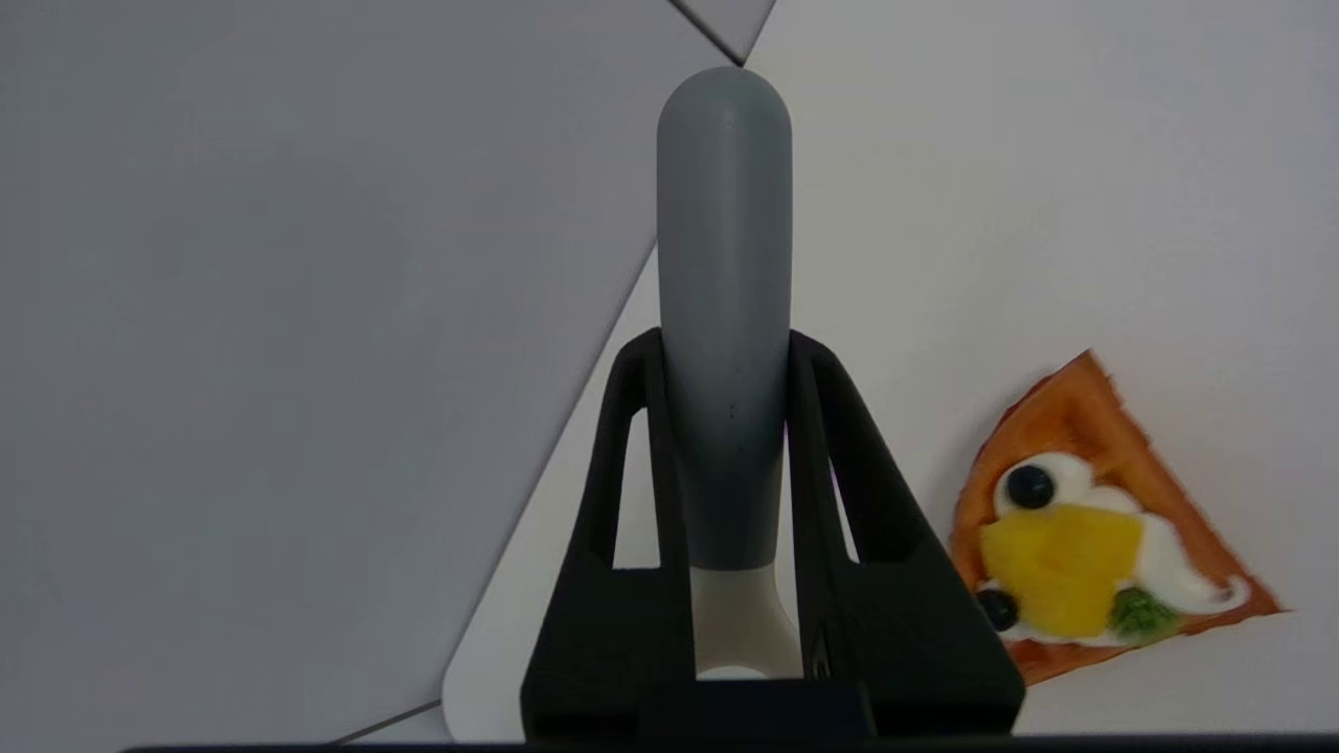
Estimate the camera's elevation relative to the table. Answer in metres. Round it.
0.27
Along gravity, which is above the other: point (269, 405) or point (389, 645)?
point (269, 405)
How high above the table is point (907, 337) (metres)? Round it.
0.00
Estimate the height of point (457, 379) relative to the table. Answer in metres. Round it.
0.08
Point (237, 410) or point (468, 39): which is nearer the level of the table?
point (468, 39)
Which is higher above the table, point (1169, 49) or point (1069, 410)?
point (1069, 410)
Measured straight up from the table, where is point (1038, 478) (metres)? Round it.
0.05
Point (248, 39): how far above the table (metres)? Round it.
0.19
